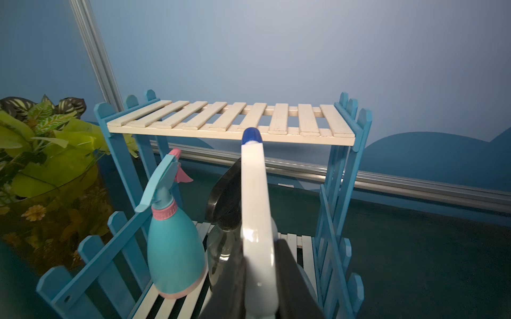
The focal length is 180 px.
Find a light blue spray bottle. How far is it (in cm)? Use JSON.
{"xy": [176, 257], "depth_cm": 26.6}
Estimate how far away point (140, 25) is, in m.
0.49
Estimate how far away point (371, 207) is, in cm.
47.2
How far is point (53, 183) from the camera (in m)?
0.30
